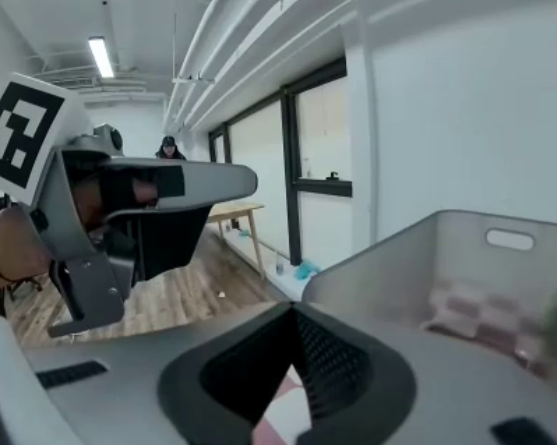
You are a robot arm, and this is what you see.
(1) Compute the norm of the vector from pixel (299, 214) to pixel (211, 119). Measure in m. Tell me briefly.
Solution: In the real scene, pixel (299, 214) and pixel (211, 119) are separated by 1.95 meters, point to point.
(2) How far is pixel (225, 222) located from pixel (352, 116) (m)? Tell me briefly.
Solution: Measured in 3D, the distance from pixel (225, 222) to pixel (352, 116) is 2.58 meters.
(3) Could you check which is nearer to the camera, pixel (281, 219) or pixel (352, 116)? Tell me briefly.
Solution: Depth-wise, of pixel (281, 219) and pixel (352, 116), the nearer is pixel (352, 116).
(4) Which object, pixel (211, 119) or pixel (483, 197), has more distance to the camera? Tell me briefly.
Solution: Between pixel (211, 119) and pixel (483, 197), the object deeper in the scene is pixel (211, 119).
